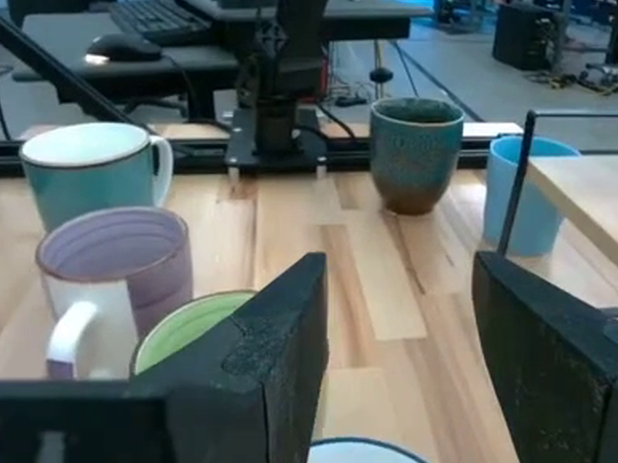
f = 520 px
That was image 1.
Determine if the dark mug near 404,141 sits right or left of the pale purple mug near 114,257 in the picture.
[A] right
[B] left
[A] right
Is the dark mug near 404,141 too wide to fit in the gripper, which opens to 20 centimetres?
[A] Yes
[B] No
[B] No
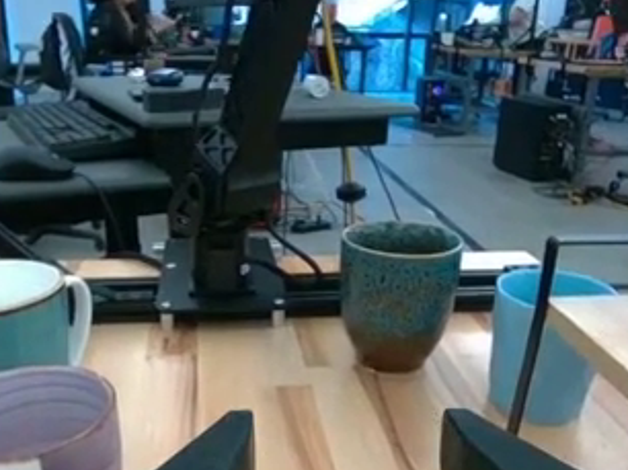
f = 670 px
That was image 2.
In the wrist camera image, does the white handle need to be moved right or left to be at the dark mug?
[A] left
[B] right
[B] right
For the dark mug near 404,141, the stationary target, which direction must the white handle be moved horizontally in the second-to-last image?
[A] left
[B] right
[B] right
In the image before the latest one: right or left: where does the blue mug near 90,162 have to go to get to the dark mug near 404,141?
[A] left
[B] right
[B] right
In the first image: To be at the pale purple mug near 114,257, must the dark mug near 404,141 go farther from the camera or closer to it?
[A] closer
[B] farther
[A] closer
